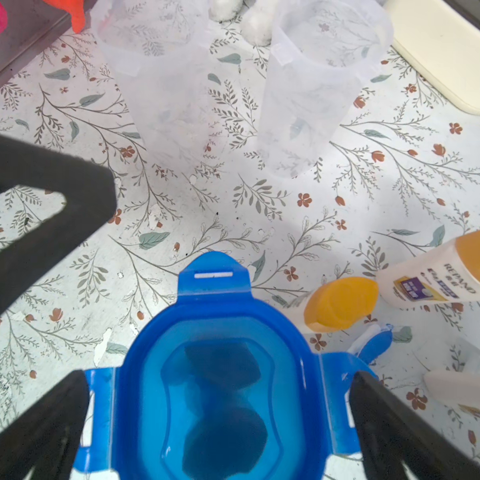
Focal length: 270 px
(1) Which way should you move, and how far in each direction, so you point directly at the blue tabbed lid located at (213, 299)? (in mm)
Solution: left by 4 millimetres; up by 13 millimetres
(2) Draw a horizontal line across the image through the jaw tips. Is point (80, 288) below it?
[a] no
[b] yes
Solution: [a]
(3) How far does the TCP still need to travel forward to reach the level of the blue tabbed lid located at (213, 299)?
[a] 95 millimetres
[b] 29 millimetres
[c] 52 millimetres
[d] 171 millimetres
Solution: [b]
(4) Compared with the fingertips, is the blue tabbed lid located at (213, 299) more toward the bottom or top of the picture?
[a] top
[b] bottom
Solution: [a]
